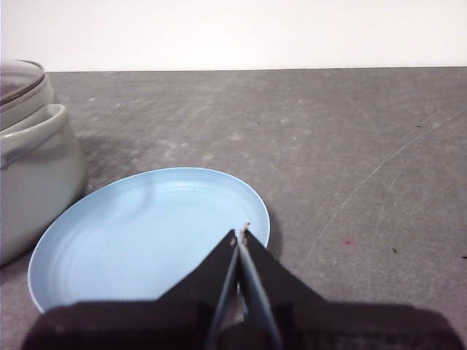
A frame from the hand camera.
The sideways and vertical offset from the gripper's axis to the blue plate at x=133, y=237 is 0.100 m to the left and 0.097 m down.
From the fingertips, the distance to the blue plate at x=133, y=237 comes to 0.209 m.
